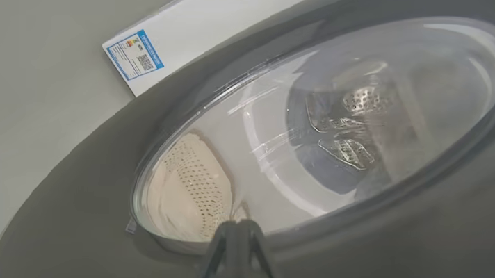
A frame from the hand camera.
What would you say the width of the blue label sticker at <132, 52> is (mm)? Format: JSON
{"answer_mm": 70}
What is the depth value of the blue label sticker at <132, 52> (mm)? Format: JSON
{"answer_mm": 625}
